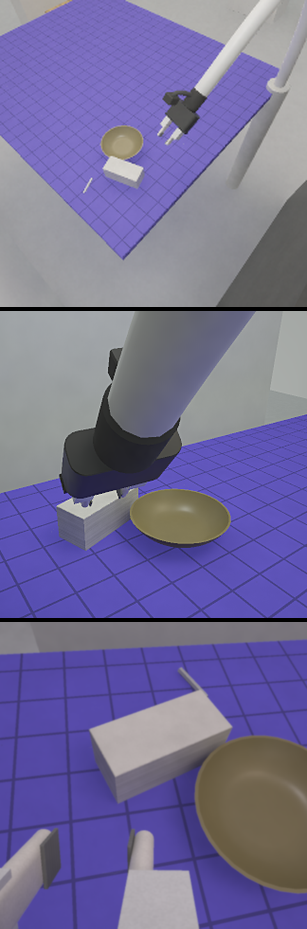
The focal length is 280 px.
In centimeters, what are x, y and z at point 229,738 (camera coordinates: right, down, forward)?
(8.6, -4.2, 32.0)

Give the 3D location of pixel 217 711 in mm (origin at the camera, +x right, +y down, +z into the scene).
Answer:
(61, -60, 268)

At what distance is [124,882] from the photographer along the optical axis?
0.774 ft

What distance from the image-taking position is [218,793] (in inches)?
10.81

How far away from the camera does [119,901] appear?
22.8 centimetres

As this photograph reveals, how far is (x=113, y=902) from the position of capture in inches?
8.97

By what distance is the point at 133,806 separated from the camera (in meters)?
0.271

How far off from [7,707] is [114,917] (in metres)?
0.250

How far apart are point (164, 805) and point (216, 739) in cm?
8.0

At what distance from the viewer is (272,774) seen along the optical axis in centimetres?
29.1

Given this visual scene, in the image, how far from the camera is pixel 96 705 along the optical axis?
332mm

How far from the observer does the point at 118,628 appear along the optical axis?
27.68 inches

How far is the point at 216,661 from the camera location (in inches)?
15.22

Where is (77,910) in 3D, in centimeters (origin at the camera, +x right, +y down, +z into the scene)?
(-6.0, 10.6, 22.3)
